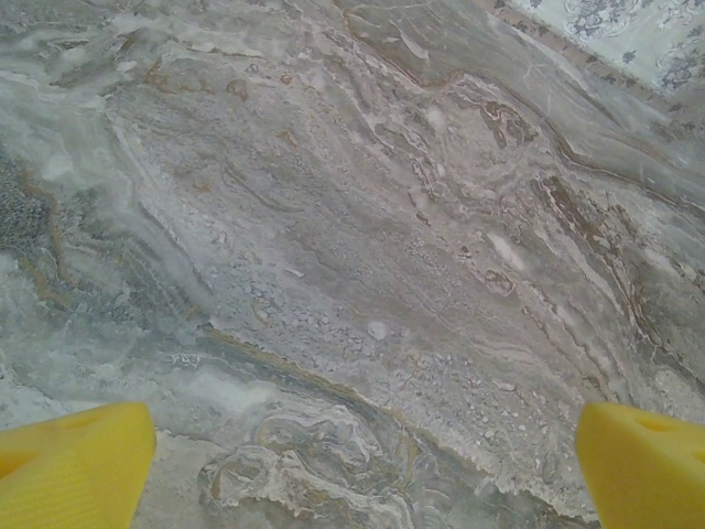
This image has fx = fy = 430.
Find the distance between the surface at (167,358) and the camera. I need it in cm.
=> Its depth is about 19.1 centimeters.
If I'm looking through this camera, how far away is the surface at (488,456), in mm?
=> The camera is 227 millimeters from the surface at (488,456).
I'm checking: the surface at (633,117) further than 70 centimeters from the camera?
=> No.
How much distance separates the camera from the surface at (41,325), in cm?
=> Depth: 17.8 centimeters.
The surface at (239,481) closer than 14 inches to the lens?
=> Yes.
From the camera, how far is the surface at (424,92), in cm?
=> Depth: 32.3 centimeters.
